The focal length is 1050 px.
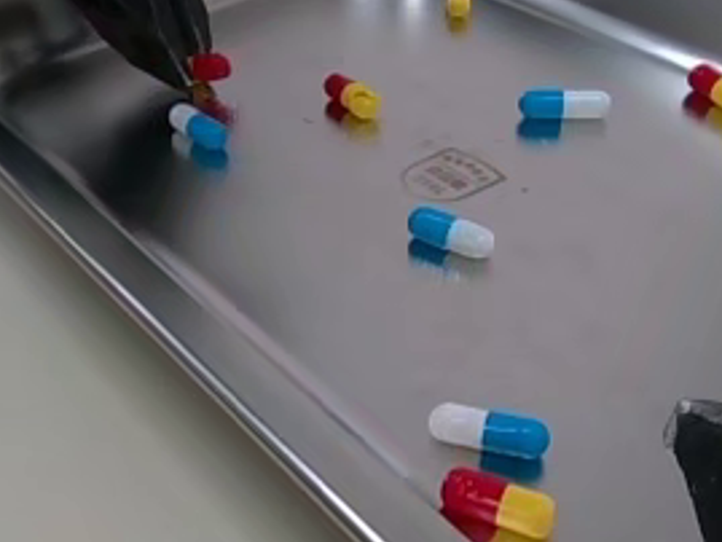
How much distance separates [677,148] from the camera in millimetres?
279

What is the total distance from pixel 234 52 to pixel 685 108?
131mm

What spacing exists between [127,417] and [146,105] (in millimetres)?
126

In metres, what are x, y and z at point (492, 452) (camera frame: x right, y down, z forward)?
(0.023, 0.033, 0.189)

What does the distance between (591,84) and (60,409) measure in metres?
0.181

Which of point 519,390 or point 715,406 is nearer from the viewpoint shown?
point 715,406

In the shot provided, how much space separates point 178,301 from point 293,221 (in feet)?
0.203

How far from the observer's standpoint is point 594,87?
1.003ft

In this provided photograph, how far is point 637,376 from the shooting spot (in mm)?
211

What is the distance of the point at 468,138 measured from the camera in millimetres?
286

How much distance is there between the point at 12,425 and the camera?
0.640ft

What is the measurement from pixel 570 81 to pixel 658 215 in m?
0.068

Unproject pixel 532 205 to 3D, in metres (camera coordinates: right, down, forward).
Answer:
(0.040, -0.015, 0.259)

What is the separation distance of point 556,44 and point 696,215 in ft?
0.307

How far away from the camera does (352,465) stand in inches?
6.39

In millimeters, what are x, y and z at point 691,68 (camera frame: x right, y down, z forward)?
(92, -57, 313)

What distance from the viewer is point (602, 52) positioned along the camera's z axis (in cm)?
32.4

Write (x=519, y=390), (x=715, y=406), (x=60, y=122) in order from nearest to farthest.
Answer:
(x=715, y=406) < (x=519, y=390) < (x=60, y=122)

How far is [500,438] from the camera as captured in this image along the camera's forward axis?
188 millimetres

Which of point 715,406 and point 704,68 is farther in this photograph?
point 704,68

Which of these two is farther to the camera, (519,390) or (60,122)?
(60,122)

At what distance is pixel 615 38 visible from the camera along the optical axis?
33.0 centimetres

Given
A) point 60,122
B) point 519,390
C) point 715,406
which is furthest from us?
point 60,122
